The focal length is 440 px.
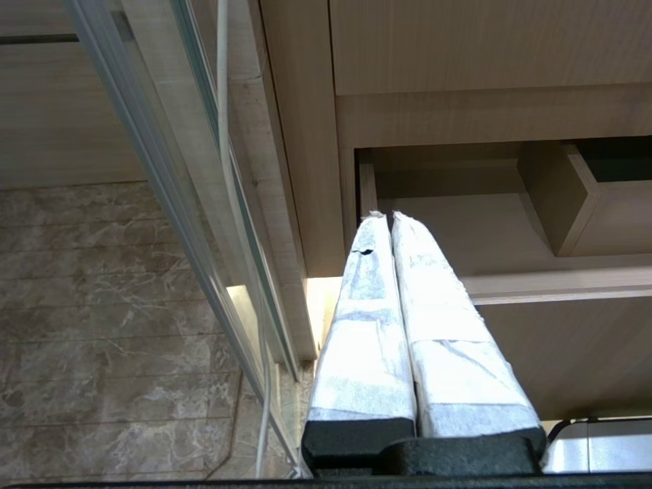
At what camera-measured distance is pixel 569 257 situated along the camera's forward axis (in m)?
0.595

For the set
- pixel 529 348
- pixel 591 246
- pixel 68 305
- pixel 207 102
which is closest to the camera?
pixel 207 102

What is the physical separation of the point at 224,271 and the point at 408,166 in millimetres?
462

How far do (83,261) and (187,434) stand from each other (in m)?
0.471

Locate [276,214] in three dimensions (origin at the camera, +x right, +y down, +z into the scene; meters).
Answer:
(-0.056, -0.034, 0.498)

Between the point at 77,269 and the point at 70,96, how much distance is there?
36.7 cm

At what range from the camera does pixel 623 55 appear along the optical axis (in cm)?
41.4

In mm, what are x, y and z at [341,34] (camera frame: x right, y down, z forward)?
(15, -193, 402)

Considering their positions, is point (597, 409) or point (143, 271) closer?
point (597, 409)

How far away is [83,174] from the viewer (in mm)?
1097

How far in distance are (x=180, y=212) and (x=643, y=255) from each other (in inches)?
24.93

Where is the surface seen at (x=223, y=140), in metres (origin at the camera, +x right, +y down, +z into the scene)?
(-0.071, -0.073, 0.312)

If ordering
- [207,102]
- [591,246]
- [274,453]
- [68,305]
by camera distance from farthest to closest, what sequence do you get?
[68,305] → [274,453] → [591,246] → [207,102]

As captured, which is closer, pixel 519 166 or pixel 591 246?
pixel 591 246

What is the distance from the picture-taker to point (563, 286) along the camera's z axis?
563mm

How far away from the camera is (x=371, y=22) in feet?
1.293

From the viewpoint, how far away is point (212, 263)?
0.316 meters

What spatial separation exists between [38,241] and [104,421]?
0.496 meters

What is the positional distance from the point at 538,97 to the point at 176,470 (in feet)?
2.290

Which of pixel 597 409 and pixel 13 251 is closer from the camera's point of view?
pixel 597 409

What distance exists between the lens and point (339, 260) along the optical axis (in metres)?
0.631

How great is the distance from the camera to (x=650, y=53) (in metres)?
0.414

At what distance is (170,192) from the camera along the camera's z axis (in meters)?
0.256
